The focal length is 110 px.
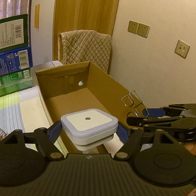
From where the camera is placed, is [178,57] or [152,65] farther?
[152,65]

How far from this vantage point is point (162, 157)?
54 mm

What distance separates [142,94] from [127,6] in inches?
27.26

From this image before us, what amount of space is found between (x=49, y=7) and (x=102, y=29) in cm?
42.6

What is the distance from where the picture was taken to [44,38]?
2.179ft

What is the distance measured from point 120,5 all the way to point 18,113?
0.960 metres

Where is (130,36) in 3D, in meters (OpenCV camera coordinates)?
(0.250, -0.448, 0.721)

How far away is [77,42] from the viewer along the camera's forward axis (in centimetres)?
62.1

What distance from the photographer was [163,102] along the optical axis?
2.342 ft

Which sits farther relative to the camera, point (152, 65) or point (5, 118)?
point (152, 65)

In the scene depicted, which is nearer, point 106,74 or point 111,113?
point 106,74

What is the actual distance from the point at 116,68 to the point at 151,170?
37.54 inches

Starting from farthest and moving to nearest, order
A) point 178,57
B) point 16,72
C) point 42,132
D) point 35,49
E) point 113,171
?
point 35,49, point 178,57, point 16,72, point 42,132, point 113,171

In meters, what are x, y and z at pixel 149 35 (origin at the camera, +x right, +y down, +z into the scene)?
(0.354, -0.415, 0.613)

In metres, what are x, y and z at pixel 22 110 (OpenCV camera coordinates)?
(-0.270, 0.048, 0.339)

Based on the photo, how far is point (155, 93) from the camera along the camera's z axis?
0.742 meters

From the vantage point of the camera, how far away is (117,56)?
88.8cm

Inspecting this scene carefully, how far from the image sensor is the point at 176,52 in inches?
20.58

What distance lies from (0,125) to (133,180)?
416 mm

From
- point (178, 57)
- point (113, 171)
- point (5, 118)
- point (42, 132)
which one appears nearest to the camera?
point (113, 171)

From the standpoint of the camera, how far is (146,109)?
0.804 feet

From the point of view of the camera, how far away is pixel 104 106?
42.8 centimetres

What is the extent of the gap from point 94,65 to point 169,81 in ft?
1.773
